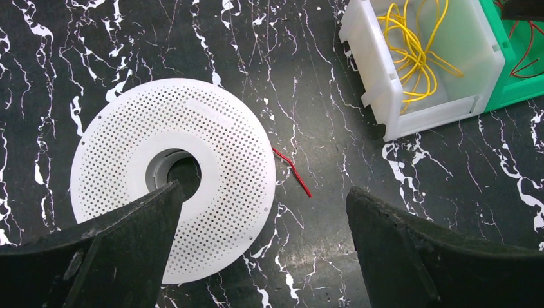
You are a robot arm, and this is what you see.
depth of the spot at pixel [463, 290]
6.2 centimetres
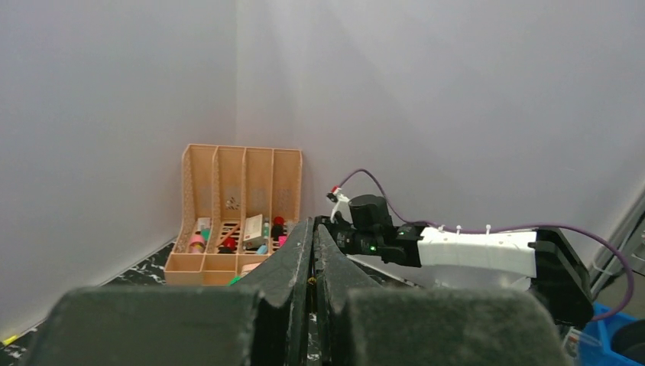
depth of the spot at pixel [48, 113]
62.8 centimetres
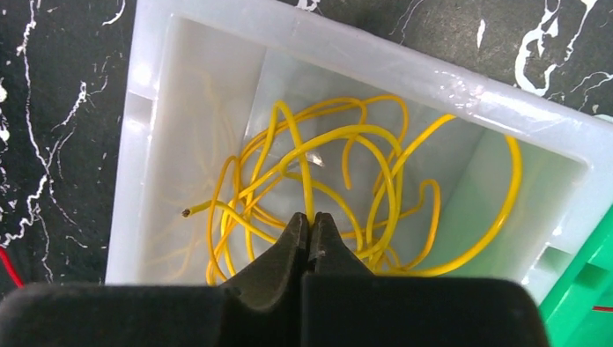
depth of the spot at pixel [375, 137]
16.7 centimetres
